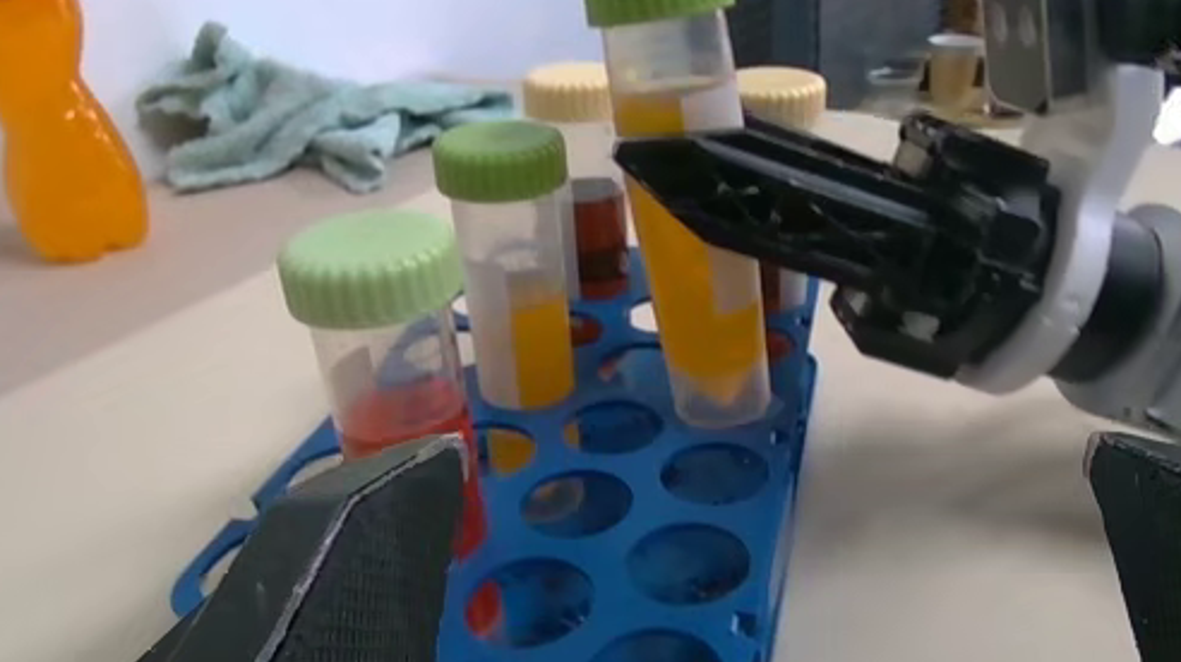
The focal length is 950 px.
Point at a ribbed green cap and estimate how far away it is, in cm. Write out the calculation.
Pixel: (493, 164)
Endpoints: (436, 167), (565, 156)
Apparent size = √((565 - 436)² + (167 - 156)²) = 129 px
Physical size ≈ 3.3 cm
Distance = focal length × physical size / apparent size = 950 × 3.3 / 129 = 24.3 cm
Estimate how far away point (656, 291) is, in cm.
25.5
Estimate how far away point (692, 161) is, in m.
0.223
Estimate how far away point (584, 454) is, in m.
0.251
